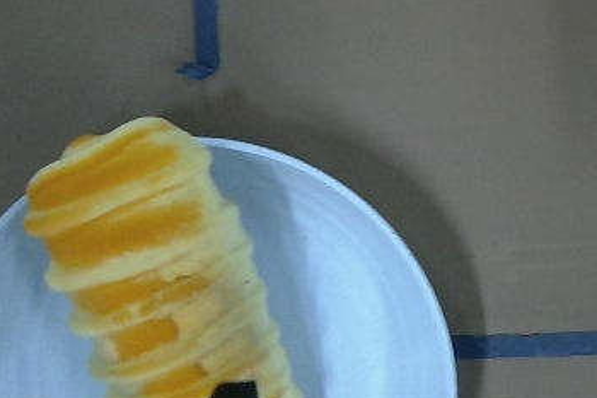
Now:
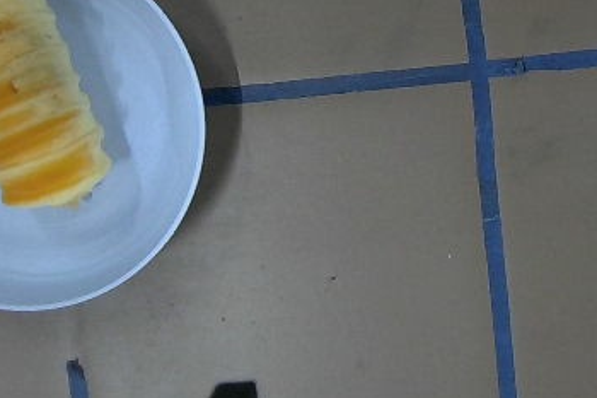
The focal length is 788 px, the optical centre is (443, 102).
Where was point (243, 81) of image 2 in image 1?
[491, 329]
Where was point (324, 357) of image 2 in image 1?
out of view
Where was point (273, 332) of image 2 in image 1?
out of view
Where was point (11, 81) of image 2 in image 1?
[198, 361]
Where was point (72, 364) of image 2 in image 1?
out of view
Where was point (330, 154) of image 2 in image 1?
out of view
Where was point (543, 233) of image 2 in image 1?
out of view
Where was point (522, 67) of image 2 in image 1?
out of view
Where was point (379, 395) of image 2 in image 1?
out of view
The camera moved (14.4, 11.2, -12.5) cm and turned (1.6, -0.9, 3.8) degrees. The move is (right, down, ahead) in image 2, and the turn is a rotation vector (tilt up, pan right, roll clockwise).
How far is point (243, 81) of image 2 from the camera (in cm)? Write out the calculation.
Same point in image 1: (491, 329)
Lens distortion: small
Corrected for the turn = (491, 329) rotated by (-1.6, 0.9, -3.8) degrees = (520, 349)
Parallax in x = 520 - 243 = 277 px
Pixels from centre = 520 - 443 = 77 px
Depth = (focal length × move right - pixels from centre × move ahead) / parallax = (788 × 14.4 - 77 × (-12.5)) / 277 = (11347.2 - (-962.5)) / 277 = 12309.7 / 277 = 44.4 cm
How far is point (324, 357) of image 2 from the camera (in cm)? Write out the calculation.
Same point in image 1: out of view, so can't triangulate
Depth ≈ 45.1 cm
